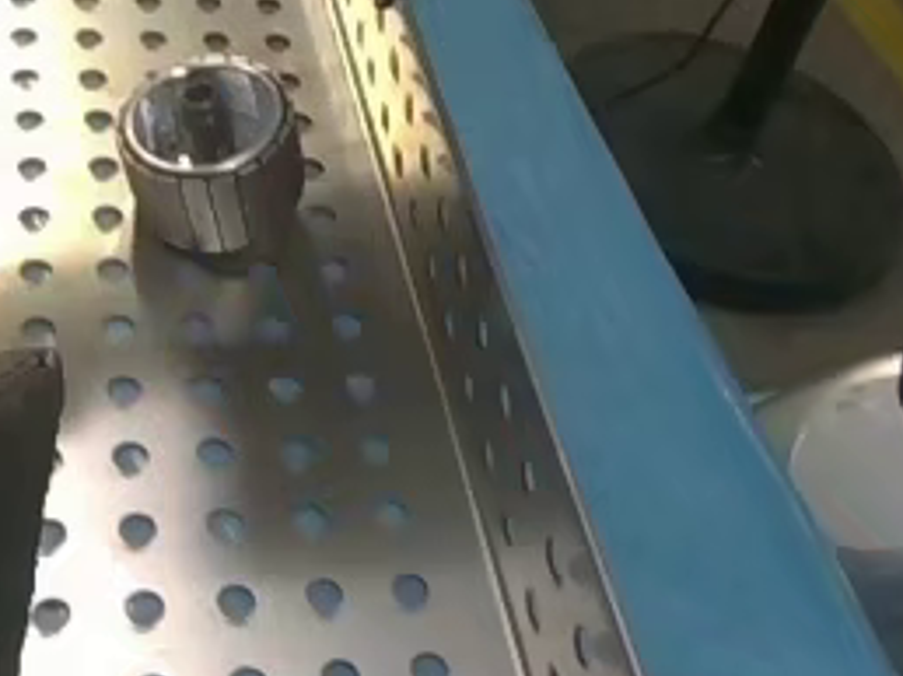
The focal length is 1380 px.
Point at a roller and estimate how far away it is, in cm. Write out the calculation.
Position in the image: (211, 166)
Endpoints: (196, 59), (227, 263)
Size in pixels = √((227 − 196)² + (263 − 59)²) = 206 px
Physical size ≈ 4.1 cm
Depth = focal length × physical size / size in pixels = 1380 × 4.1 / 206 = 27.5 cm
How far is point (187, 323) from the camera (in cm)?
25.7
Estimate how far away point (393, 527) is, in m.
0.235
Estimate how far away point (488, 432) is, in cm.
23.4
